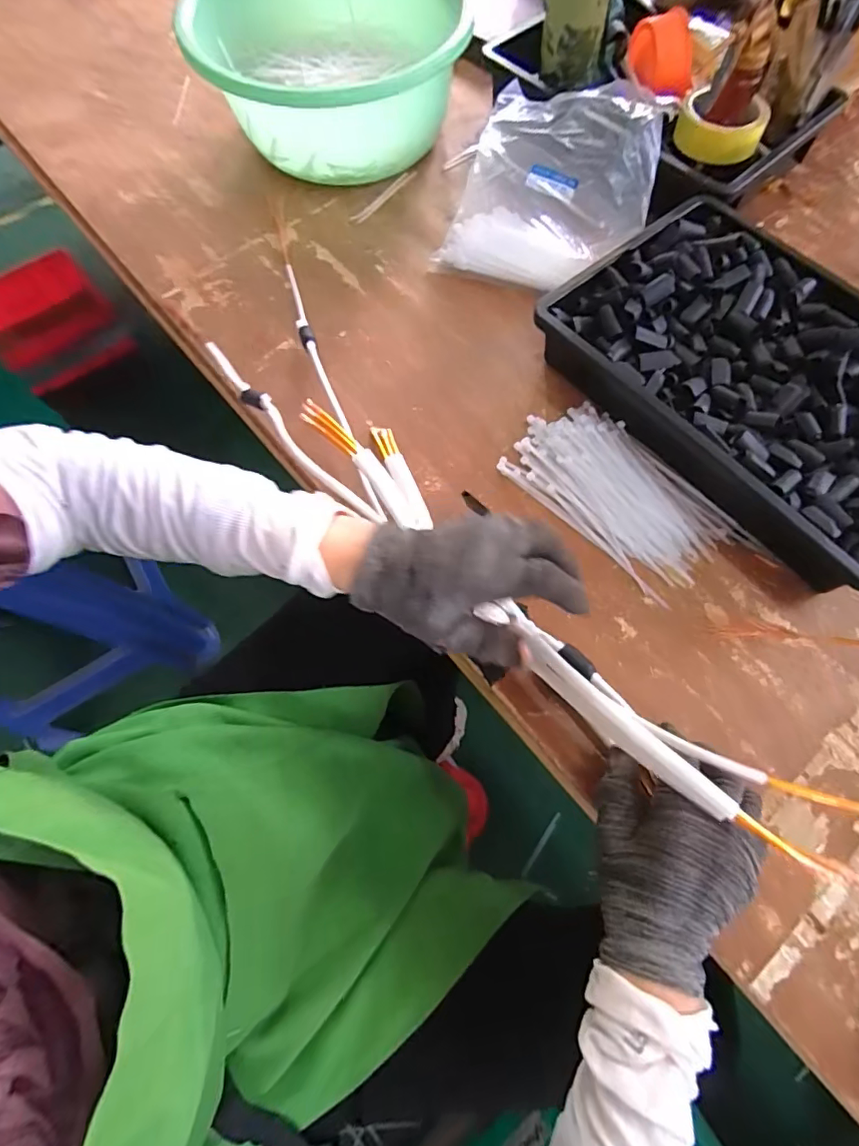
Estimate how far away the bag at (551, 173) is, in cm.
56.3
